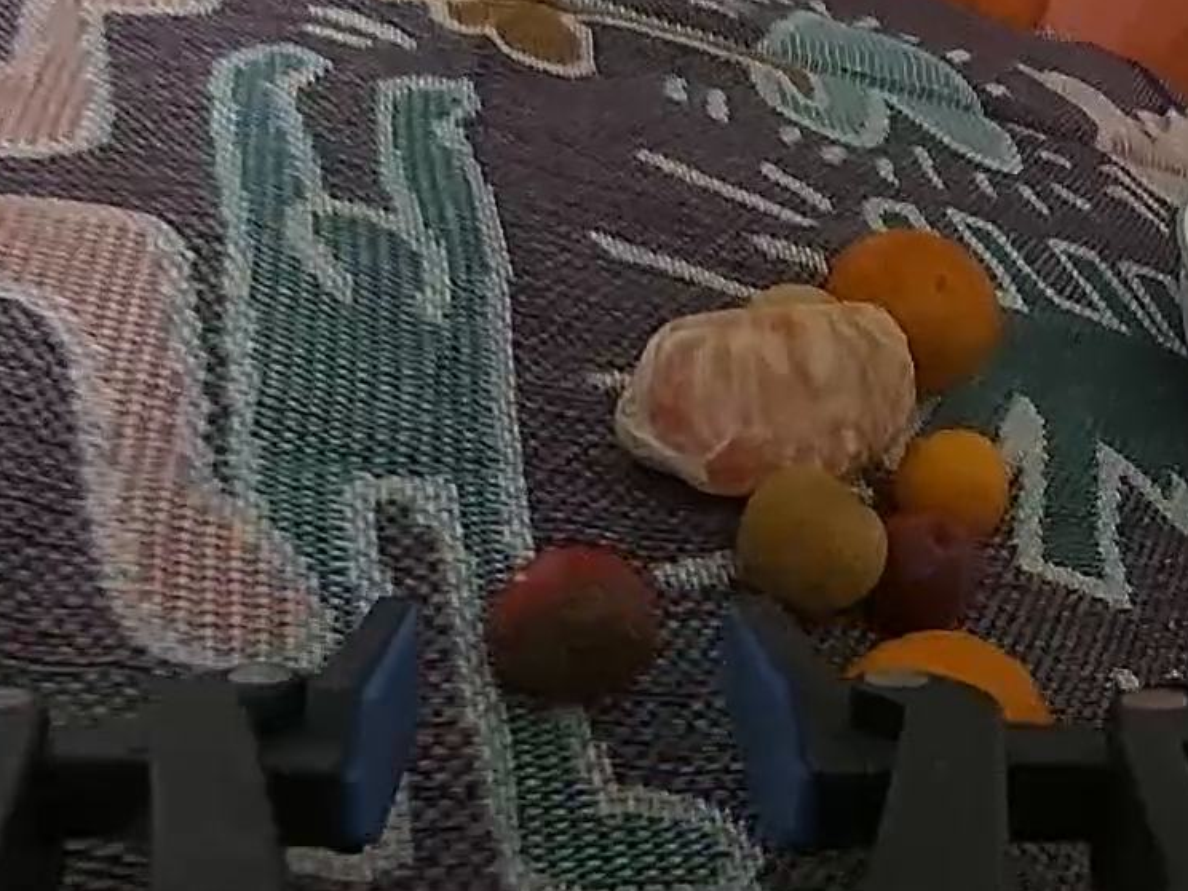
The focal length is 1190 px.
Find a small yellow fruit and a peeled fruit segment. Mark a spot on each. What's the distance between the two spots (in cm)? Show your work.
Small yellow fruit: at (813, 546), depth ~ 20.8 cm
Peeled fruit segment: at (733, 395), depth ~ 22.5 cm
Gap in the image plane ~ 2.9 cm
Depth gap = 22.5 - 20.8 = 1.7 cm
Distance = sqrt(gap in the image plane**2 + depth gap**2) = sqrt(2.9**2 + 1.7**2) = 3.4 cm
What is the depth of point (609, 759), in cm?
17.9
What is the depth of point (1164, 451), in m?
0.299
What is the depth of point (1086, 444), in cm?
29.0
